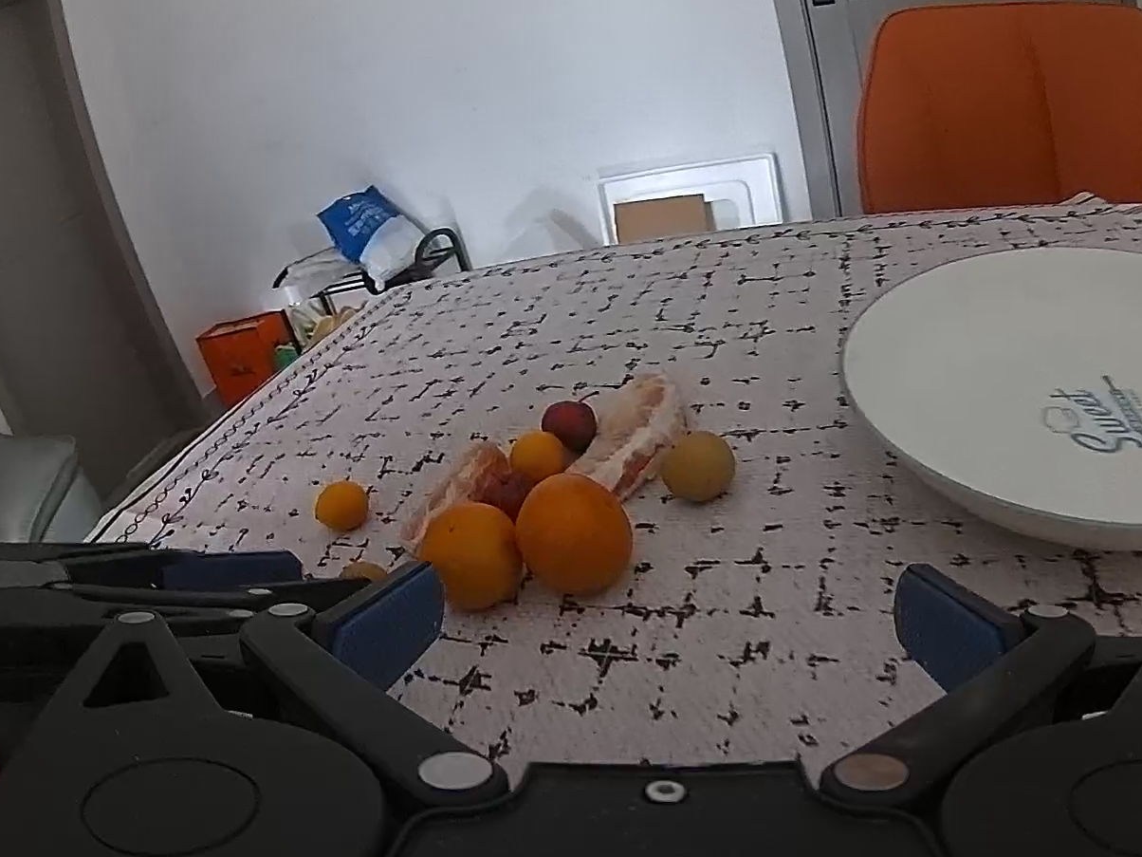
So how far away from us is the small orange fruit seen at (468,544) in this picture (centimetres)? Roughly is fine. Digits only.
24
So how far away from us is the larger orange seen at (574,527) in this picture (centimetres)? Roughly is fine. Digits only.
23
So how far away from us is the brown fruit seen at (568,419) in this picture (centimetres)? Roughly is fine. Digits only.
32
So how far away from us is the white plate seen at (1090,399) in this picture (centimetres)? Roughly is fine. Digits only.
26
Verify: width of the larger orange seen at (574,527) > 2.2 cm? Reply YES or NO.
YES
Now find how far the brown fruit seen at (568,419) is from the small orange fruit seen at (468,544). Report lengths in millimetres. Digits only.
92
